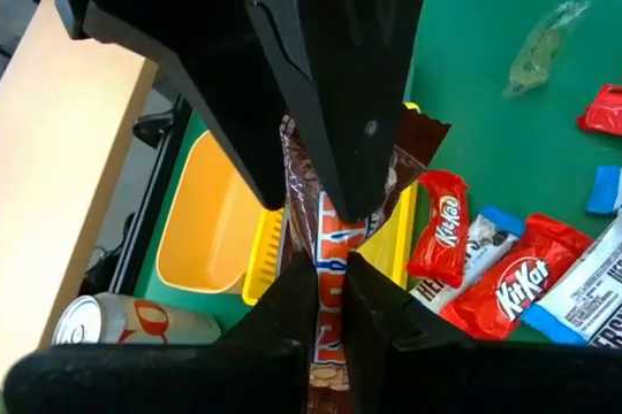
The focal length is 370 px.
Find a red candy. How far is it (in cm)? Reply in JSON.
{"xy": [617, 113], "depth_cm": 22.3}
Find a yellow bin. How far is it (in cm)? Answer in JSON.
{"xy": [205, 246], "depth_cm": 37.4}
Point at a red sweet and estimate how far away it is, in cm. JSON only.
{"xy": [438, 258], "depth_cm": 24.3}
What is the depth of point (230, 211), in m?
0.39
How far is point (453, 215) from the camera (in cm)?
24.8
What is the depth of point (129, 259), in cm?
43.1
